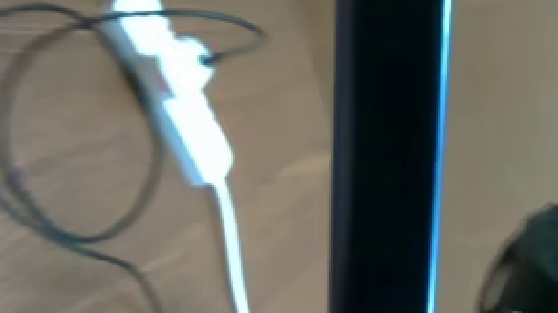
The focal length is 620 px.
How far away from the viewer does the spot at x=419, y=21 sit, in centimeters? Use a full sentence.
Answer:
From where the picture was taken, the spot at x=419, y=21 is about 5.3 cm away.
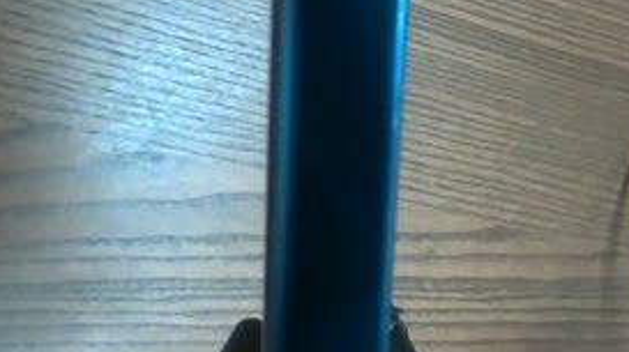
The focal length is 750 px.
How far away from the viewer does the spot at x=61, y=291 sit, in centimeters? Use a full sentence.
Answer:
From where the picture was taken, the spot at x=61, y=291 is about 30.2 cm away.
